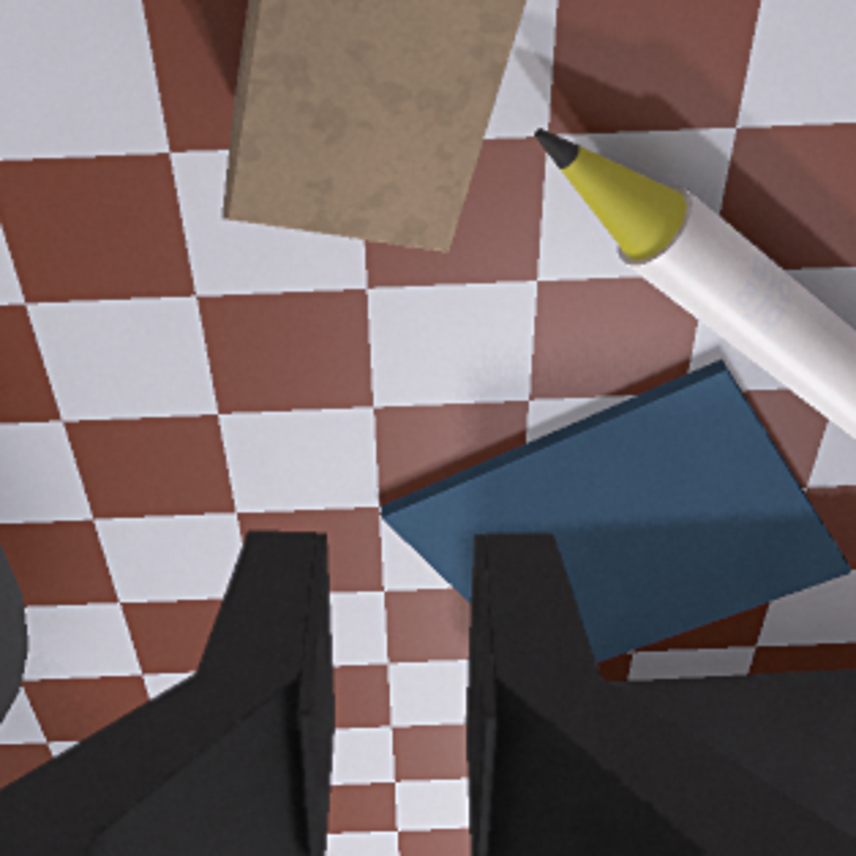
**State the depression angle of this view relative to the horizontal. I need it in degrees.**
43 degrees.

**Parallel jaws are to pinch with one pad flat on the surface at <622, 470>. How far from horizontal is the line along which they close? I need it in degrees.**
90 degrees.

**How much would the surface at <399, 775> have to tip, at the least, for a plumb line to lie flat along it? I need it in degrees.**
90 degrees.

